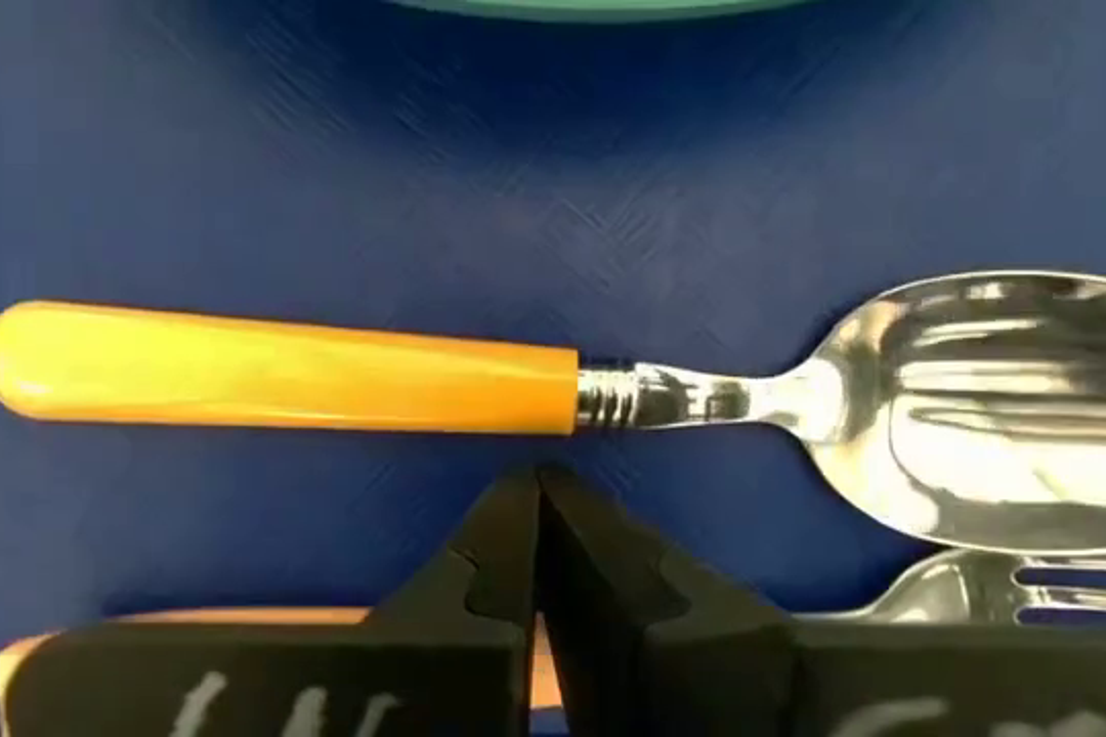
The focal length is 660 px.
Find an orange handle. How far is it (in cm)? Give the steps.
Position in the image: (82, 361)
Opposite edges: (275, 424), (281, 323)
Apparent span = √((281 − 275)² + (424 − 323)²) = 101 px
Physical span ≈ 1.6 cm
Depth = focal length × physical span / apparent span = 660 × 1.6 / 101 = 10.5 cm
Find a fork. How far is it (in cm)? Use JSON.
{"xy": [961, 586], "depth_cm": 10.2}
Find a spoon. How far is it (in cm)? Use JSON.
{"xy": [947, 406], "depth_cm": 10.1}
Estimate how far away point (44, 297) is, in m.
0.109
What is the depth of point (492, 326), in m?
0.107
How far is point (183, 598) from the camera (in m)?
0.111
